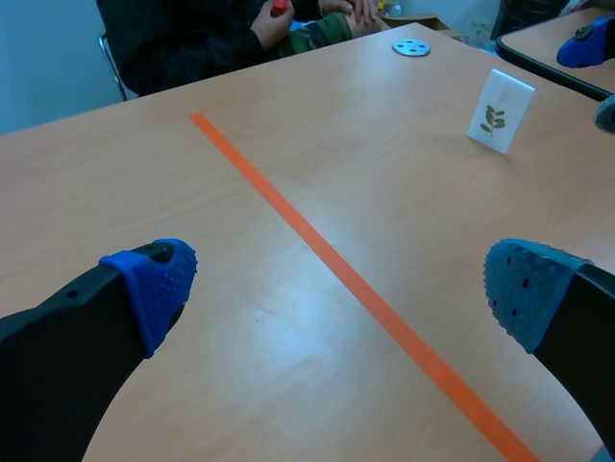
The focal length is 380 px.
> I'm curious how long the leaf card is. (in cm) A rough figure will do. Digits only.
9
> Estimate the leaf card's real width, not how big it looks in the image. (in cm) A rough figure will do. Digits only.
6
